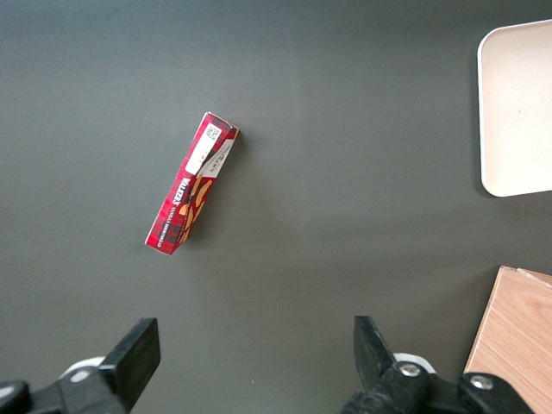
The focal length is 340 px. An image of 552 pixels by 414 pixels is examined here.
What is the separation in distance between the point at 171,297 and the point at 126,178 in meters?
0.223

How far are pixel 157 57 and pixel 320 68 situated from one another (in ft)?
0.854

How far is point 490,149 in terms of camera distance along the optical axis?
556 millimetres

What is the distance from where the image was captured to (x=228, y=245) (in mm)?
585

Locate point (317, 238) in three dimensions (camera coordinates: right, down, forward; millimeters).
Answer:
(69, 47, 583)

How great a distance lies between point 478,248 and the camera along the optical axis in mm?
586

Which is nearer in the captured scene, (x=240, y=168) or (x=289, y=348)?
(x=240, y=168)

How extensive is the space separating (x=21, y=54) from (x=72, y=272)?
363mm

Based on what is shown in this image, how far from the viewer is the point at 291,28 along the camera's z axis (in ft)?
1.717

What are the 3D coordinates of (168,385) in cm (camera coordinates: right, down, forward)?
(-20.8, 32.9, 63.0)

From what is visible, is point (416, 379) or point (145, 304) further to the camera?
point (145, 304)

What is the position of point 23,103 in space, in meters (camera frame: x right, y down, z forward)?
(-0.416, -0.176, 0.544)

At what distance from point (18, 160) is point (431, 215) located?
0.707 m

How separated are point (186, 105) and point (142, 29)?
13.2 centimetres

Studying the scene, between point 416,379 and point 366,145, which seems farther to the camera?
point 366,145

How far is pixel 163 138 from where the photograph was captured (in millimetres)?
550

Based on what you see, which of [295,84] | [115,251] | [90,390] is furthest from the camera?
[115,251]

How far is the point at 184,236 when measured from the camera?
0.520 metres

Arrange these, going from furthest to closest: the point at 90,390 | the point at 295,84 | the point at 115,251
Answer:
1. the point at 115,251
2. the point at 295,84
3. the point at 90,390

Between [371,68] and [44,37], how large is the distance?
51.9cm

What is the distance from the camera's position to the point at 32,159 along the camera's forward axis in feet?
1.830

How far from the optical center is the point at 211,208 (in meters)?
0.575

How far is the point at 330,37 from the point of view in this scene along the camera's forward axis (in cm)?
52.5
